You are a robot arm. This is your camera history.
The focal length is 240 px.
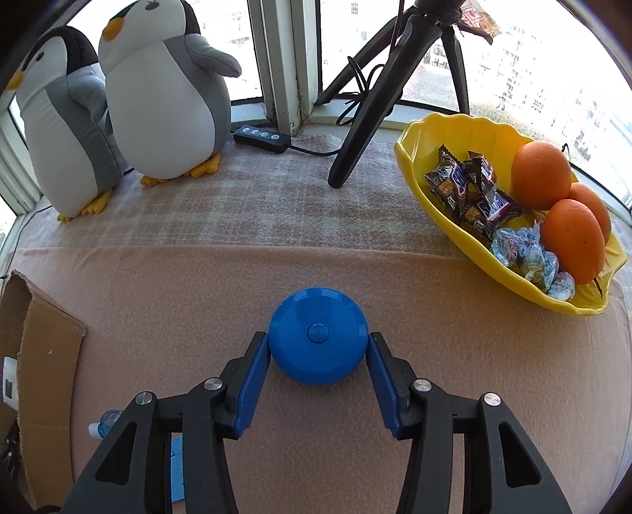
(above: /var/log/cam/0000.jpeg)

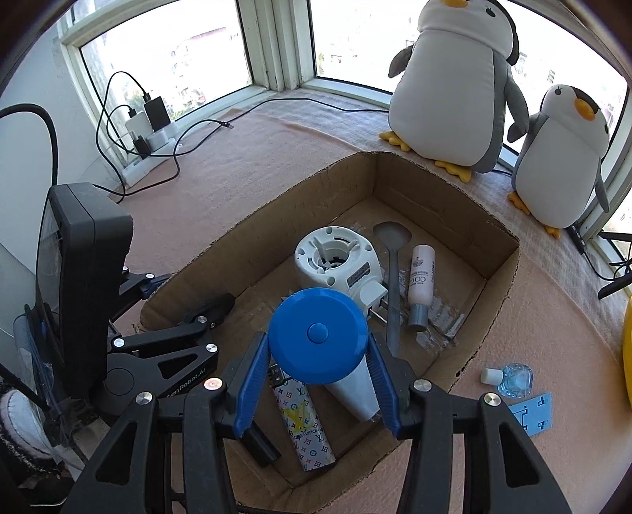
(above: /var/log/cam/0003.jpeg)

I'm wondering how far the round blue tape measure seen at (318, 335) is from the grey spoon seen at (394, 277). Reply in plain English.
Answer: Roughly 9.0 cm.
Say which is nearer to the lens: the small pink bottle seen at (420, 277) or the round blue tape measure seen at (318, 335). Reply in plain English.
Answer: The round blue tape measure is closest.
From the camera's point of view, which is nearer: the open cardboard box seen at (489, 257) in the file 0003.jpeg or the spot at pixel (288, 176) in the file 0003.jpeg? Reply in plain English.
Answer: The open cardboard box seen at (489, 257) in the file 0003.jpeg is closest.
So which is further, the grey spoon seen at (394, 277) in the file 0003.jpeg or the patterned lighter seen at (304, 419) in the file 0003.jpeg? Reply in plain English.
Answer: It would be the grey spoon.
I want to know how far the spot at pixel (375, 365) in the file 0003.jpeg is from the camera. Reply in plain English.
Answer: The camera is 9.9 cm from the spot at pixel (375, 365) in the file 0003.jpeg.
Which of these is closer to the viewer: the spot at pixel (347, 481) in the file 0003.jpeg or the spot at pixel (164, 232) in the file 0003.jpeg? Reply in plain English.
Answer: The spot at pixel (347, 481) in the file 0003.jpeg is the nearer one.
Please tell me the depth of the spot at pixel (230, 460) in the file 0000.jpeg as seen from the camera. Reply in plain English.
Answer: Close to 10.2 cm.
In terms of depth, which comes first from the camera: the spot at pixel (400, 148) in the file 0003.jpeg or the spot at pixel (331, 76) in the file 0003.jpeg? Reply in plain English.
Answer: Should be the spot at pixel (400, 148) in the file 0003.jpeg.
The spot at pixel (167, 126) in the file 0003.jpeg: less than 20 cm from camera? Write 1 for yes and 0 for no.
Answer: 0
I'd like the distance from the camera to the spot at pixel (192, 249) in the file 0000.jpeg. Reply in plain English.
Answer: Roughly 16.8 cm from the viewpoint.
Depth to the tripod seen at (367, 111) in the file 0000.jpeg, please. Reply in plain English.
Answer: Close to 14.4 cm.
